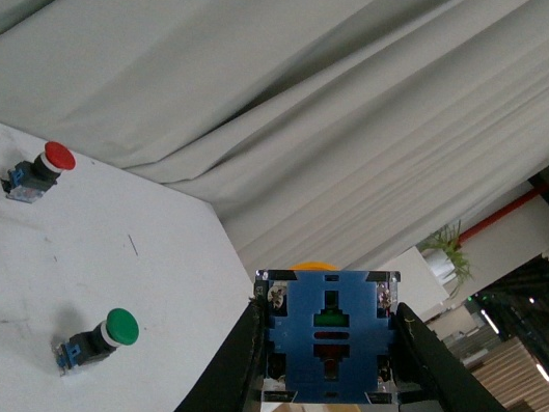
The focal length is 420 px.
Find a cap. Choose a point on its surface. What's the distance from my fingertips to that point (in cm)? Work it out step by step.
Where the fingertips would meet: pixel (322, 301), depth ≈ 10.2 cm
Cap: pixel (120, 323), depth ≈ 38.5 cm
Forward = object depth − fingertip depth = 38.5 − 10.2 = 28.3 cm
Right of the fingertips ≈ -16.4 cm
Down from the fingertips ≈ 8.1 cm
Straight-line distance = √(forward² + right² + down²) = √(28.3² + (-16.4)² + 8.1²) = 33.7 cm
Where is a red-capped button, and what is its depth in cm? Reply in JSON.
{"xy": [58, 154], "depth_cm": 45.8}
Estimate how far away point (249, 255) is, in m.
1.16
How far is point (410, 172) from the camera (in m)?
1.21
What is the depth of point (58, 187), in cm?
54.4
